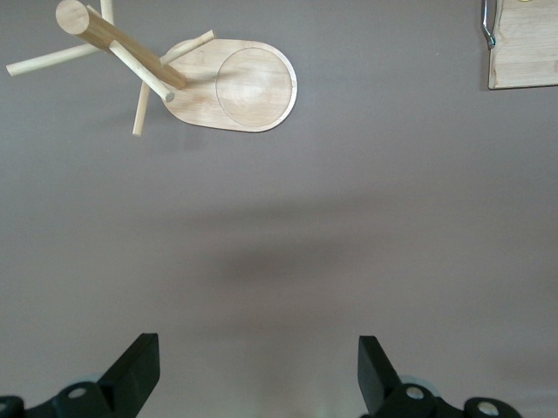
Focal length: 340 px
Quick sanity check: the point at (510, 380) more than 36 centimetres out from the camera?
Yep

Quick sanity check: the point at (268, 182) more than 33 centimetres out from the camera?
Yep

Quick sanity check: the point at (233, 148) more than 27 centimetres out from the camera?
Yep

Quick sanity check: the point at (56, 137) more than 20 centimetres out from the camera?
Yep

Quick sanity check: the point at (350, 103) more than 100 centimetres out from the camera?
Nope

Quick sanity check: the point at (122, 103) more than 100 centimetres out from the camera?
Nope

